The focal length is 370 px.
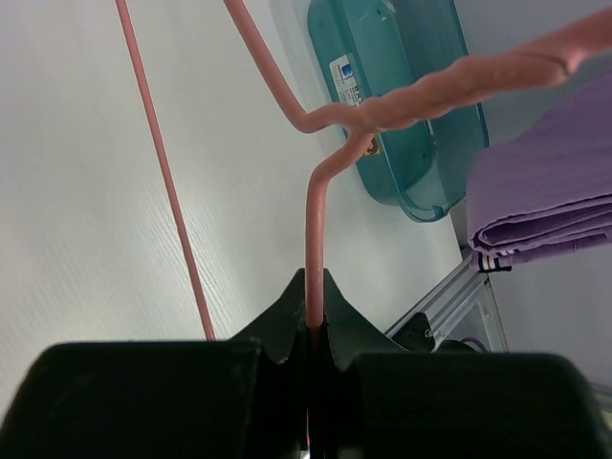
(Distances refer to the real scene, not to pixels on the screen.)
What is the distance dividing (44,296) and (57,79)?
0.188 metres

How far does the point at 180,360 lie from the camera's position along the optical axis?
1.30 inches

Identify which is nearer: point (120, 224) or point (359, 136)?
point (359, 136)

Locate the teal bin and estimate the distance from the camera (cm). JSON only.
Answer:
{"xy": [411, 153], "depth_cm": 61.5}

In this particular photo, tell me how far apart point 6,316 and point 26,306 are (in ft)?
0.047

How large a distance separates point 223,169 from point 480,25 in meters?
0.456

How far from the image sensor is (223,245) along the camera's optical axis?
16.21 inches

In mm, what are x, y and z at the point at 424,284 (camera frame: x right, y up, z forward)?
(191, -92, 629)

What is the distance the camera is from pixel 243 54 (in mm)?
432

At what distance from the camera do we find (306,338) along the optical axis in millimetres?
91

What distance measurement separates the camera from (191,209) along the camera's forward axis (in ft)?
1.284

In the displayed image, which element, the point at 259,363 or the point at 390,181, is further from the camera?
the point at 390,181

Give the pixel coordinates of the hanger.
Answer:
(316, 229)

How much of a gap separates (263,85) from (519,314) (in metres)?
0.648

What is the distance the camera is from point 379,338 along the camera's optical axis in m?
0.082

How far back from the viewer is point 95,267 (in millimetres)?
337

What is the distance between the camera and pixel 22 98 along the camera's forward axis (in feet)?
1.008

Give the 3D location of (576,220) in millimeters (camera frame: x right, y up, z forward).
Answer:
(276, 10, 384)

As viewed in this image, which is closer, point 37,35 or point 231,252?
point 37,35
